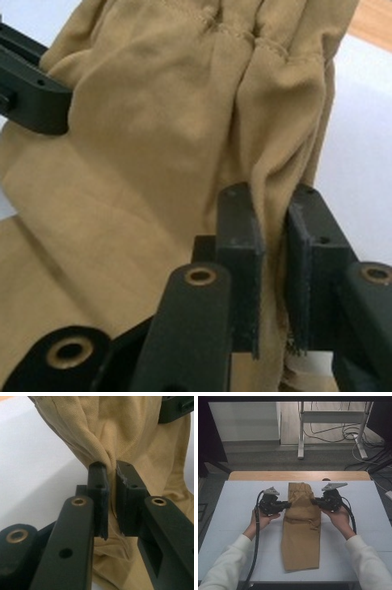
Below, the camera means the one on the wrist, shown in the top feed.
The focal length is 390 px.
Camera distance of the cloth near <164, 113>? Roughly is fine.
0.10 meters
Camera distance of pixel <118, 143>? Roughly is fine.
0.12 meters
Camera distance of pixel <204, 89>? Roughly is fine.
0.10 meters
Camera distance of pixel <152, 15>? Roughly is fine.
0.10 meters
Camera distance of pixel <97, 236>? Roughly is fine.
0.14 meters
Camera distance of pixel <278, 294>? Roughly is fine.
0.09 meters
